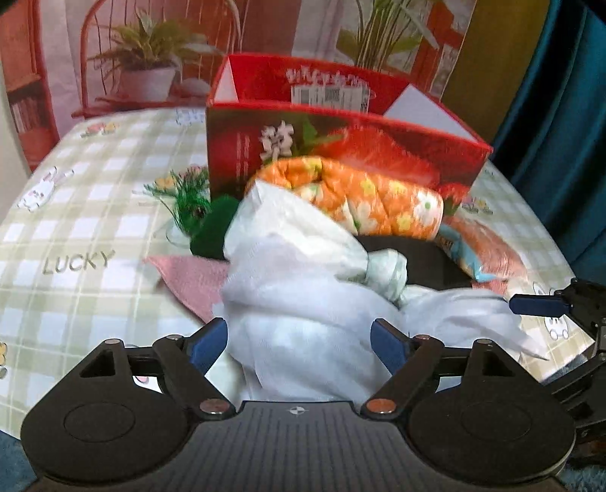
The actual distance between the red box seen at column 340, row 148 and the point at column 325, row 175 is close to 3.5 centimetres.
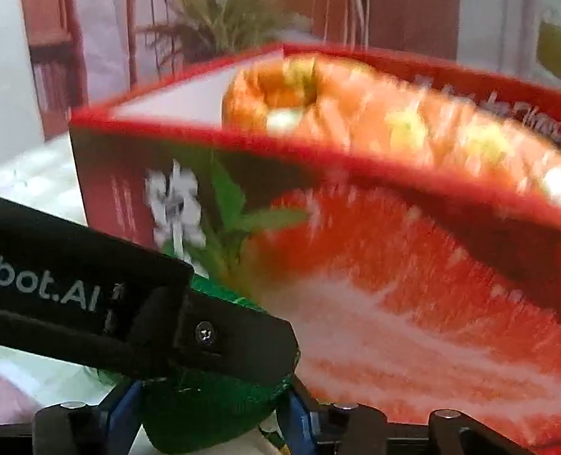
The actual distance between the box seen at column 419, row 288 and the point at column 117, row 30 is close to 74.3 centimetres.
